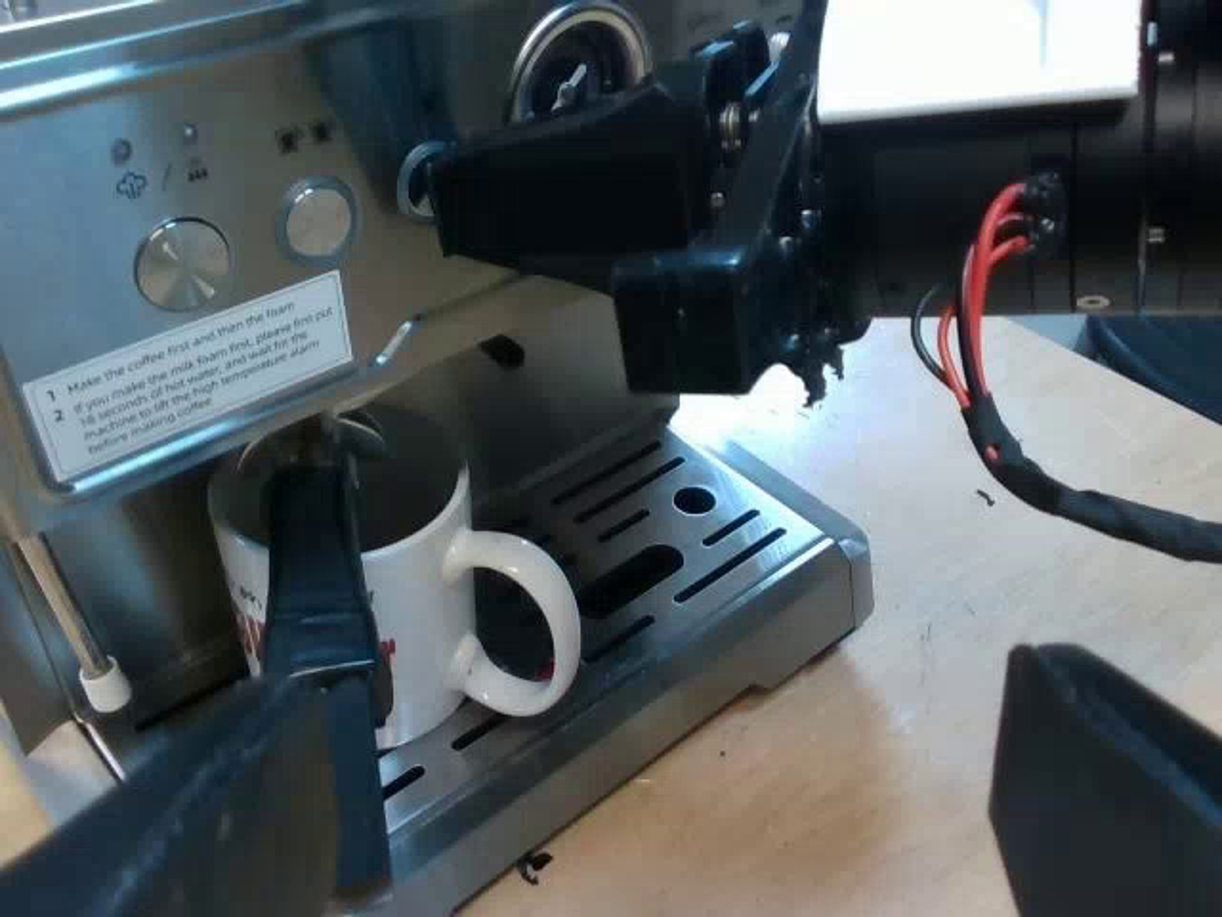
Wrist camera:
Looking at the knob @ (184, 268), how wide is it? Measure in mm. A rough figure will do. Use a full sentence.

Measured across, the knob @ (184, 268) comes to 18 mm.

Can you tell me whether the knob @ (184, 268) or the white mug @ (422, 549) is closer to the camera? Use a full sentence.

Looking at the knob @ (184, 268) and the white mug @ (422, 549), the camera sits closer to the knob.

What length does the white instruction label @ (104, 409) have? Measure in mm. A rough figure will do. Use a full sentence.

The actual length of the white instruction label @ (104, 409) is close to 68 mm.

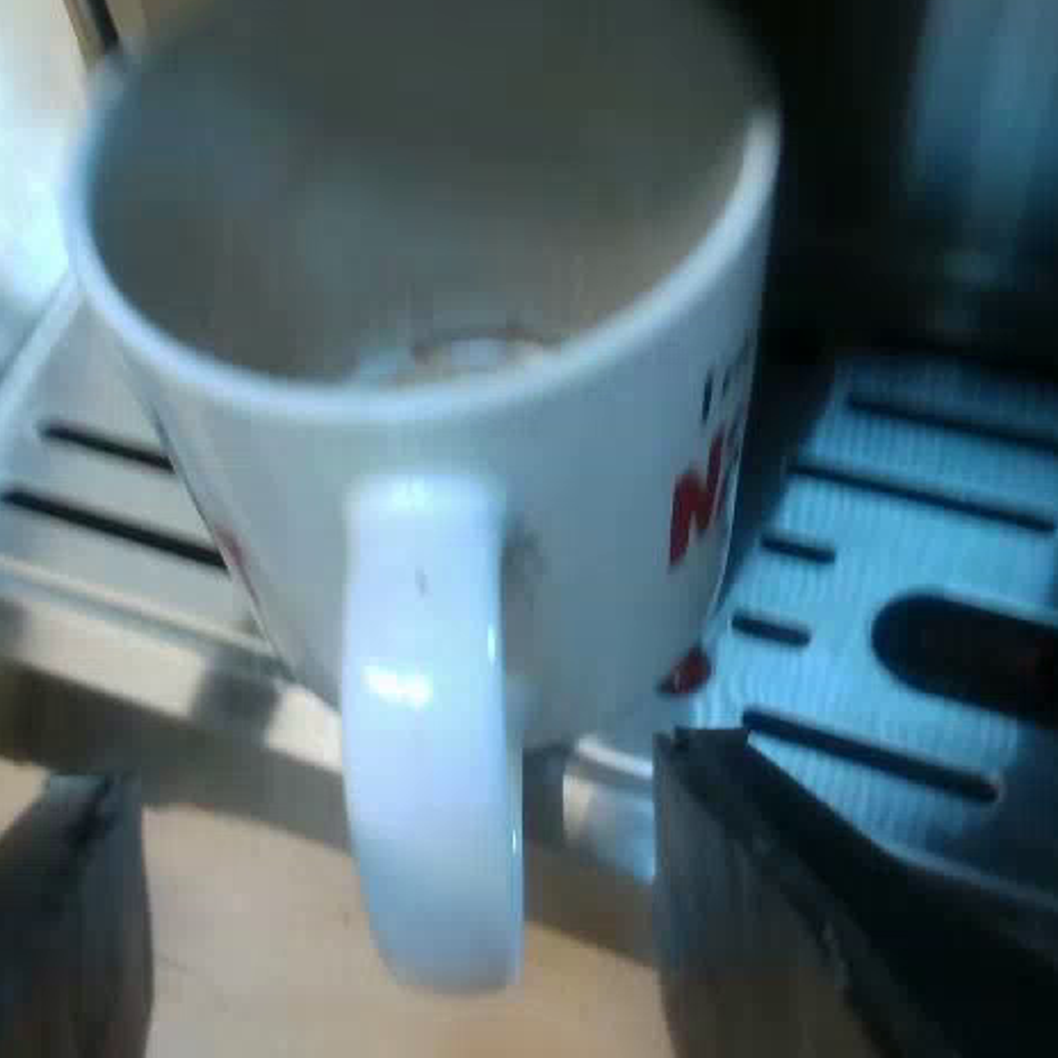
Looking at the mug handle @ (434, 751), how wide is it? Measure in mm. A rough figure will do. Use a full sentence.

Measured across, the mug handle @ (434, 751) comes to 17 mm.

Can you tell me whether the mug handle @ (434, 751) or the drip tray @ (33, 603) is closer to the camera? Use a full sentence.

Looking at the mug handle @ (434, 751) and the drip tray @ (33, 603), the camera sits closer to the mug handle.

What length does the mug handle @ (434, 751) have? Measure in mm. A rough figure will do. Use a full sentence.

The actual length of the mug handle @ (434, 751) is close to 55 mm.

